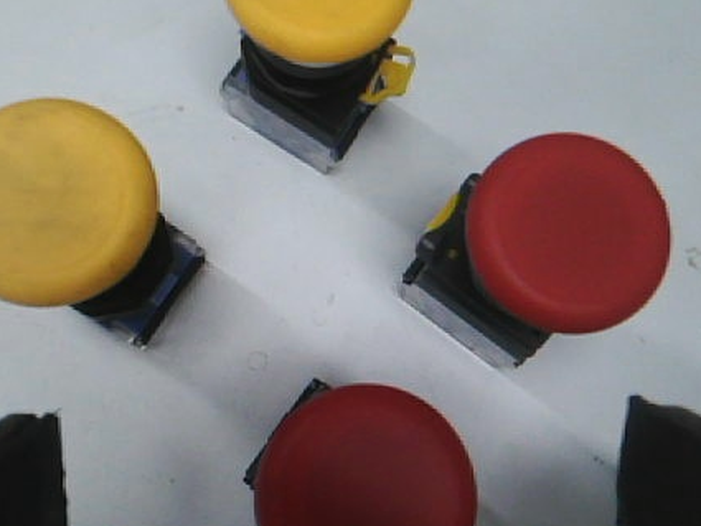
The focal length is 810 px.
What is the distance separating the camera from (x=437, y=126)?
231 mm

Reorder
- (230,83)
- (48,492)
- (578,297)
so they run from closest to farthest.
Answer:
(48,492), (578,297), (230,83)

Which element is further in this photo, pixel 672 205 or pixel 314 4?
pixel 672 205

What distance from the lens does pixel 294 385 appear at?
213 mm

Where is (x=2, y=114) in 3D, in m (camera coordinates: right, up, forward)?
(-0.062, 0.026, 0.145)

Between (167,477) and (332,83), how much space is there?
4.19 inches

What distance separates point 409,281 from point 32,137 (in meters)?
0.097

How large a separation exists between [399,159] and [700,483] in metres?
0.153

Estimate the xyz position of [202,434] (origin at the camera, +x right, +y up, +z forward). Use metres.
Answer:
(-0.038, -0.044, 0.208)

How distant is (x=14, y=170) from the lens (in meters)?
0.142

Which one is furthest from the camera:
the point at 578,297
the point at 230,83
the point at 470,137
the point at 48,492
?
the point at 470,137

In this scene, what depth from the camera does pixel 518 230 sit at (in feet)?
0.488

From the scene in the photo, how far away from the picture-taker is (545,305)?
5.79 inches

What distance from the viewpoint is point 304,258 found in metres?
0.220

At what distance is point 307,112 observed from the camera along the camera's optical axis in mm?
195

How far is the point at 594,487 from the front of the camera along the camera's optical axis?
8.45 inches

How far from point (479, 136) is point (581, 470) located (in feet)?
0.315

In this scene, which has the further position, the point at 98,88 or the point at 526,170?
the point at 98,88

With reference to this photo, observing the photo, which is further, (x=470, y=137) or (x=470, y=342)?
(x=470, y=137)

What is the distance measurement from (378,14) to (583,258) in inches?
2.37

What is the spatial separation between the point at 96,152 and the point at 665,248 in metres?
0.106

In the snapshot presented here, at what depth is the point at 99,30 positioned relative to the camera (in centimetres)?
22.7

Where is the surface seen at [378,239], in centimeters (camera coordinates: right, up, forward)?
(0.8, 0.6, 22.3)
